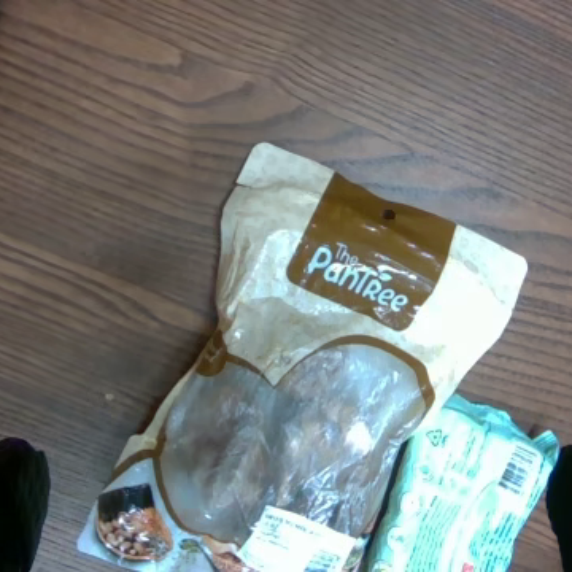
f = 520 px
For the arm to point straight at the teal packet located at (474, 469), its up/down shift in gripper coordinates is 13 centimetres down.
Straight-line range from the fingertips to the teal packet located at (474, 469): 21 centimetres.
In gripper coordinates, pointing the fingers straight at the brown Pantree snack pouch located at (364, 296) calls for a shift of 4 centimetres right and 4 centimetres down.
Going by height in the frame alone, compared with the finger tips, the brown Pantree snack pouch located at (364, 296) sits higher.
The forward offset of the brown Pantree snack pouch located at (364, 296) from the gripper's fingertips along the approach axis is 15 centimetres.
